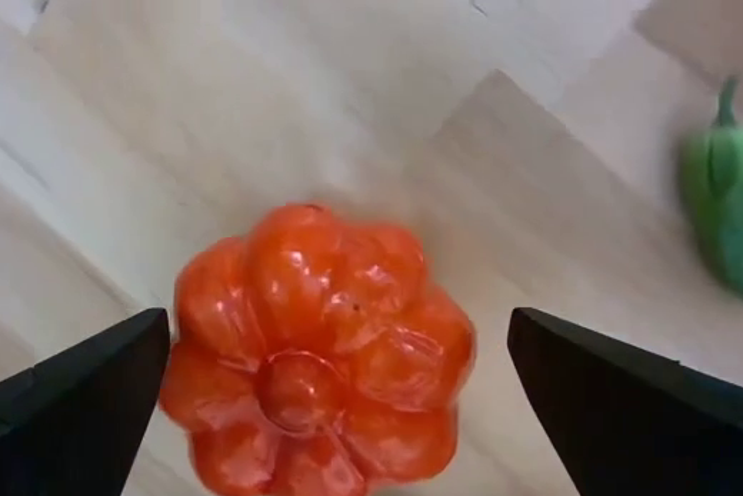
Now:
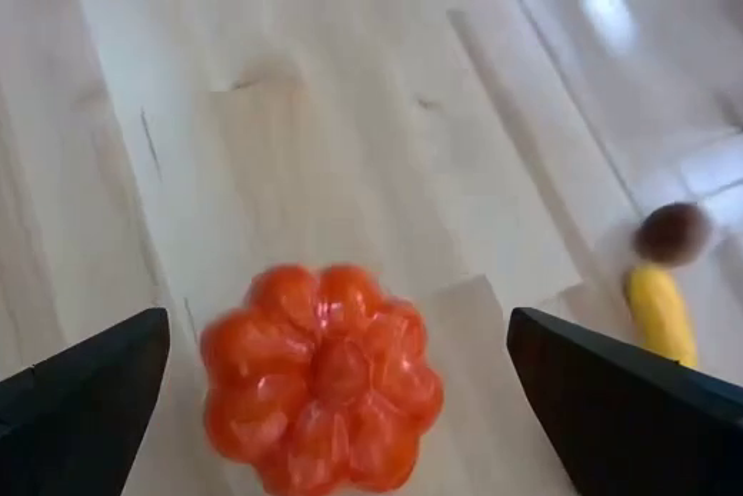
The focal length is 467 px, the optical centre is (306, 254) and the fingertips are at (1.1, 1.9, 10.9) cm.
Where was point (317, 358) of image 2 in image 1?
[267, 389]
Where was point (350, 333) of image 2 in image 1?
[291, 344]
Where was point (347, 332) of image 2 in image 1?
[286, 344]
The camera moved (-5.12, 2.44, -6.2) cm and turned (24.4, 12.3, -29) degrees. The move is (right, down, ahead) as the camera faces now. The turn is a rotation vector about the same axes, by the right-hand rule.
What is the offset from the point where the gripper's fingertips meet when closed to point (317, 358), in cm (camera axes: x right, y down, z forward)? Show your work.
Same point in image 1: (267, 389)
Lens distortion: small
Corrected for the turn = (267, 389) rotated by (-24.4, -12.3, 29) degrees = (0, 580)
Shift in x = 0 - 317 = -317 px
Pixels from centre = 0 - 306 = -306 px
Depth = (focal length · move right - pixels from centre · move ahead) / shift = (467 · (-5.12) - (-306) · (-6.2)) / (-317) = (-2391.04 - 1897.2) / (-317) = -4288.24 / (-317) = 13.5 cm
Right of the camera = (x - centre x) · depth / focal length = (317 - 306) · 13.5 / 467 = 0.3 cm
Down from the camera = (y - centre y) · depth / focal length = (358 - 254) · 13.5 / 467 = 3.0 cm
From the fingertips = (right, down, depth) - fingertips = (0.3, 3.0, 13.5) - (1.1, 1.9, 10.9) = (-0.8, 1.1, 2.6) cm
Between the fingers? no
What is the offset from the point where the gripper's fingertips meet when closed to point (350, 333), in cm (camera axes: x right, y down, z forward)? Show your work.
Same point in image 1: (291, 344)
Lens distortion: small
Corrected for the turn = (291, 344) rotated by (-24.4, -12.3, 29) degrees = (67, 531)
Shift in x = 67 - 350 = -283 px
Pixels from centre = 67 - 306 = -239 px
Depth = (focal length · move right - pixels from centre · move ahead) / shift = (467 · (-5.12) - (-239) · (-6.2)) / (-283) = (-2391.04 - 1481.8) / (-283) = -3872.84 / (-283) = 13.7 cm
Right of the camera = (x - centre x) · depth / focal length = (350 - 306) · 13.7 / 467 = 1.3 cm
Down from the camera = (y - centre y) · depth / focal length = (333 - 254) · 13.7 / 467 = 2.3 cm
From the fingertips = (right, down, depth) - fingertips = (1.3, 2.3, 13.7) - (1.1, 1.9, 10.9) = (0.2, 0.4, 2.8) cm
Between the fingers? no
